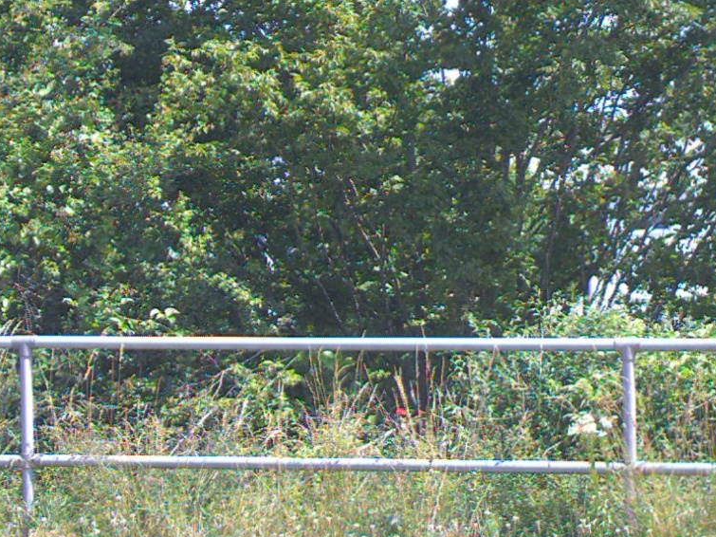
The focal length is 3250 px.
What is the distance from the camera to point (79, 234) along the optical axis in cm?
1768

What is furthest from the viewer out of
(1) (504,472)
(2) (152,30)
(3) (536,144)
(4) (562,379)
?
(2) (152,30)

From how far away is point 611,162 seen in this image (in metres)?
21.7

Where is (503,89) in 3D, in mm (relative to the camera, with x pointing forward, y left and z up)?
(17939, -796, 980)

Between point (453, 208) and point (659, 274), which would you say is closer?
point (453, 208)

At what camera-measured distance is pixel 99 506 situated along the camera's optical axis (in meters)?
16.2

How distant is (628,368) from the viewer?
1679cm

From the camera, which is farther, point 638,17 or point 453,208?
point 638,17

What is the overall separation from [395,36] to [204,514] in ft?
11.6

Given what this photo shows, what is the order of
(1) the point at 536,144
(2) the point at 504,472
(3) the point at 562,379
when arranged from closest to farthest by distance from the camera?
(2) the point at 504,472 → (3) the point at 562,379 → (1) the point at 536,144

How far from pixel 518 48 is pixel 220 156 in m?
1.75

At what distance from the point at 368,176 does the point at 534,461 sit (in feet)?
7.50

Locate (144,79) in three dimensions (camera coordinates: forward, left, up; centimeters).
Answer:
(1895, 124, 110)

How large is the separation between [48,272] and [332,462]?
253 centimetres

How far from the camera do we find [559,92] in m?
18.3

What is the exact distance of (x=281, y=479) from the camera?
16.5 metres

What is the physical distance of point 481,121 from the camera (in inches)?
718

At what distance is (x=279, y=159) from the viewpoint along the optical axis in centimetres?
1943

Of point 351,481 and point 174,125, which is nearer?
point 351,481

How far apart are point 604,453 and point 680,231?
3.27 metres

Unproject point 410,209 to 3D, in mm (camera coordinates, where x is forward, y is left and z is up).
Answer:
(18271, -292, 329)

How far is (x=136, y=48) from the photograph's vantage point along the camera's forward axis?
58.1 feet

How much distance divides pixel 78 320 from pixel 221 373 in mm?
838
